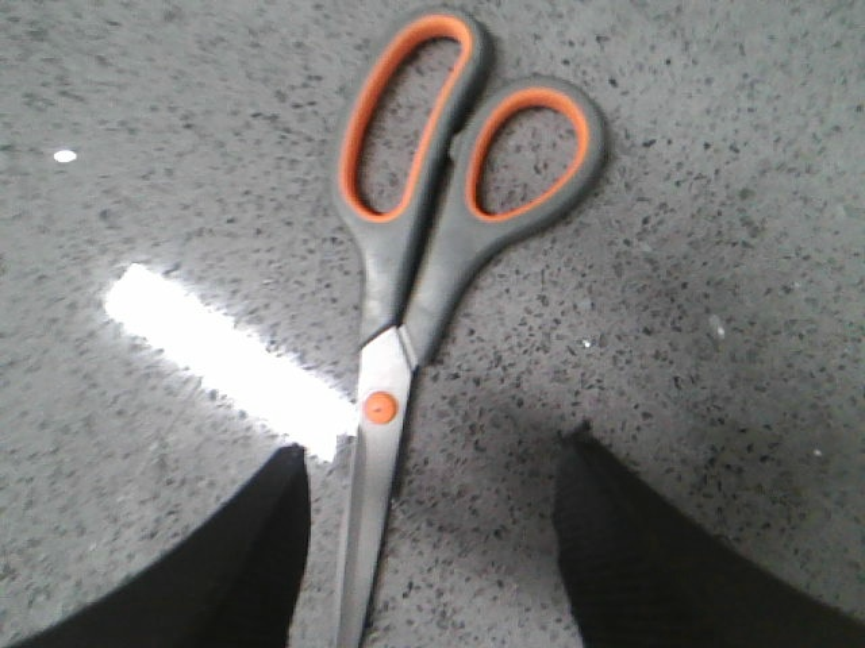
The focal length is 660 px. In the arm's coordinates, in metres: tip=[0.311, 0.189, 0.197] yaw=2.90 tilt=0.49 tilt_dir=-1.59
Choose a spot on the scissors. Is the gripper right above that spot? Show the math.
Scissors: pixel (422, 255)
Where the gripper would land: (472, 446)
Error right in the image ≈ -0.012 m
Error up in the image ≈ 0.057 m
Image right, in the arm's axes = (cos(yaw), sin(yaw)) = (cos(2.90), sin(2.90)) = (-0.971, 0.239)
Image up, in the arm's axes = (-sin(yaw), cos(yaw)) = (-0.239, -0.971)
Move = error right × image right + error up × image up = -0.012 × (-0.971, 0.239) + 0.057 × (-0.239, -0.971) = (-0.002, -0.058) m
Target = tip + move = (0.311, 0.189) + (-0.002, -0.058) = (0.309, 0.131) m
Length of the move = √((-0.002)² + (-0.058)²) = 0.058 m
Lined up (within 0.02 m)? 0.058 ≥ 0.02, so no
